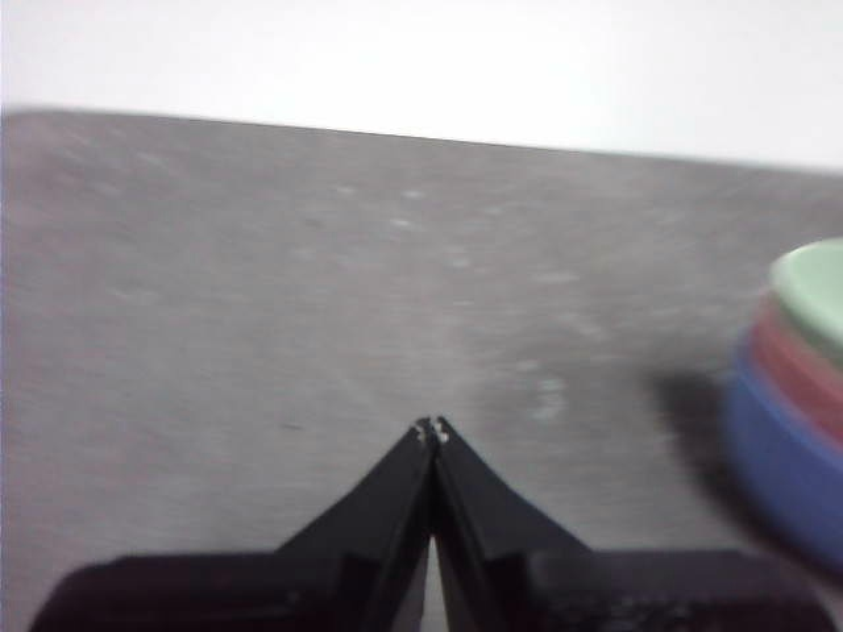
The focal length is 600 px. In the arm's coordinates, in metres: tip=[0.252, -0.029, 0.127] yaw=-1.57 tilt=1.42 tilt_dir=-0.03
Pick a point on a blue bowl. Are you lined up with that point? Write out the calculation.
Blue bowl: at (785, 464)
Where the gripper would land if it went straight down: below the picture
Error right in the picture ≈ 0.164 m
Error up in the picture ≈ 0.088 m
Picture right, in the arm's axes = (cos(yaw), sin(yaw)) = (cos(-1.57), sin(-1.57)) = (0.001, -1.000)
Picture up, in the arm's axes = (-sin(yaw), cos(yaw)) = (1.000, 0.001)
Move = error right × picture right + error up × picture up = 0.164 × (0.001, -1.000) + 0.088 × (1.000, 0.001) = (0.088, -0.164) m
Goal = tip + move = (0.252, -0.029) + (0.088, -0.164) = (0.340, -0.193) m
Distance to move = √(0.088² + (-0.164)²) = 0.186 m
Lined up (within 0.02 m)? 0.186 ≥ 0.02, so no
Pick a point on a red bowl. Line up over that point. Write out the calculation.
Red bowl: at (804, 375)
Where the gripper would land if it went straight down: below the picture
Error right in the picture ≈ 0.153 m
Error up in the picture ≈ 0.092 m
Picture right, in the arm's axes = (cos(yaw), sin(yaw)) = (cos(-1.57), sin(-1.57)) = (0.001, -1.000)
Picture up, in the arm's axes = (-sin(yaw), cos(yaw)) = (1.000, 0.001)
Move = error right × picture right + error up × picture up = 0.153 × (0.001, -1.000) + 0.092 × (1.000, 0.001) = (0.092, -0.153) m
Goal = tip + move = (0.252, -0.029) + (0.092, -0.153) = (0.344, -0.182) m
Distance to move = √(0.092² + (-0.153)²) = 0.179 m
Lined up before the move (within 0.02 m)? 0.179 ≥ 0.02, so no
